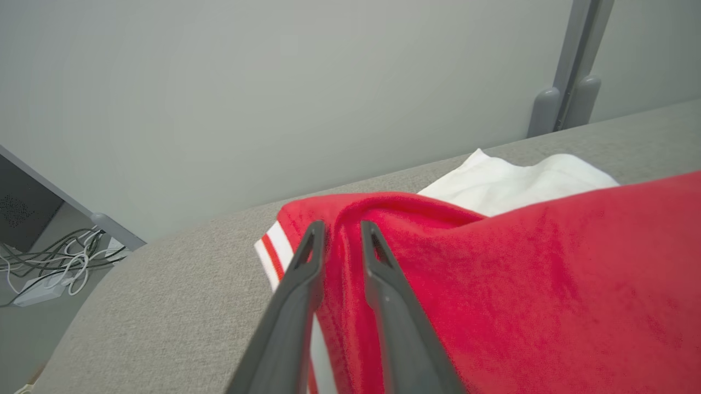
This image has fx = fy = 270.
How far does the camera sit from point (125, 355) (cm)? About 17.9 centimetres from the camera.
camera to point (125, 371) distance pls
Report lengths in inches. Around 6.7 inches.
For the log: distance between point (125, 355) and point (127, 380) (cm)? Around 2.0 centimetres.
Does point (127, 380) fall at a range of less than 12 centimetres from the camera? No
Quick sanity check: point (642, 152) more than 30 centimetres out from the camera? No
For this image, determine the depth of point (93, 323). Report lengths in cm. Roughly 21.2 centimetres.
